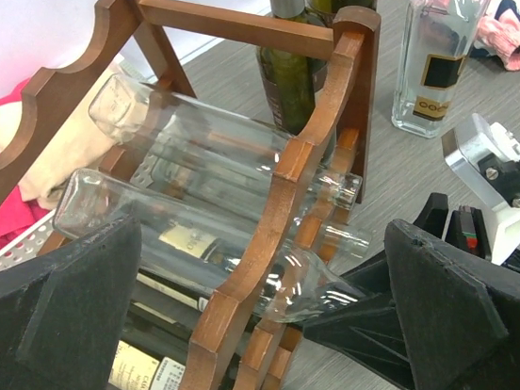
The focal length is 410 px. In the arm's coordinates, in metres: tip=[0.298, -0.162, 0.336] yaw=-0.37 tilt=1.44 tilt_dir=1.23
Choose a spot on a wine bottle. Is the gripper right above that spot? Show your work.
Wine bottle: at (292, 73)
Where the gripper would land: (299, 315)
Offset right in the picture ~ 0.003 m
Offset up in the picture ~ 0.217 m
Picture right, in the arm's axes = (cos(yaw), sin(yaw)) = (cos(-0.37), sin(-0.37)) = (0.932, -0.362)
Picture up, in the arm's axes = (-sin(yaw), cos(yaw)) = (0.362, 0.932)
Move = offset right * picture right + offset up * picture up = 0.003 * (0.932, -0.362) + 0.217 * (0.362, 0.932) = (0.081, 0.201) m
Target = tip + move = (0.298, -0.162) + (0.081, 0.201) = (0.379, 0.039) m
Length of the move = sqrt(0.081**2 + 0.201**2) = 0.217 m
Lined up (within 0.02 m)? 0.217 >= 0.02, so no
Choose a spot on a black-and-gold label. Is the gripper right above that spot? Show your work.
Black-and-gold label: at (444, 66)
Where the gripper would land: (299, 315)
Offset right in the picture ~ 0.152 m
Offset up in the picture ~ 0.248 m
Picture right, in the arm's axes = (cos(yaw), sin(yaw)) = (cos(-0.37), sin(-0.37)) = (0.932, -0.362)
Picture up, in the arm's axes = (-sin(yaw), cos(yaw)) = (0.362, 0.932)
Move = offset right * picture right + offset up * picture up = 0.152 * (0.932, -0.362) + 0.248 * (0.362, 0.932) = (0.231, 0.176) m
Target = tip + move = (0.298, -0.162) + (0.231, 0.176) = (0.529, 0.014) m
Length of the move = sqrt(0.231**2 + 0.176**2) = 0.290 m
Lined up (within 0.02 m)? 0.290 >= 0.02, so no
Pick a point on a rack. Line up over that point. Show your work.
Rack: at (134, 13)
Where the gripper would land: (299, 315)
Offset right in the picture ~ -0.128 m
Offset up in the picture ~ 0.244 m
Picture right, in the arm's axes = (cos(yaw), sin(yaw)) = (cos(-0.37), sin(-0.37)) = (0.932, -0.362)
Picture up, in the arm's axes = (-sin(yaw), cos(yaw)) = (0.362, 0.932)
Move = offset right * picture right + offset up * picture up = -0.128 * (0.932, -0.362) + 0.244 * (0.362, 0.932) = (-0.031, 0.274) m
Target = tip + move = (0.298, -0.162) + (-0.031, 0.274) = (0.267, 0.112) m
Length of the move = sqrt((-0.031)**2 + 0.274**2) = 0.276 m
Already lined up (within 0.02 m)? 0.276 >= 0.02, so no
